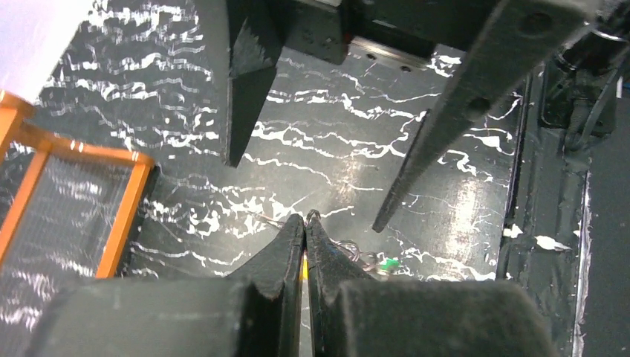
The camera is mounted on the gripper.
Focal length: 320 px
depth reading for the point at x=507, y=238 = 33.4 centimeters.
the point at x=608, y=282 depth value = 30.2 centimeters.
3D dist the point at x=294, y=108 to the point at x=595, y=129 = 34.1 centimeters.
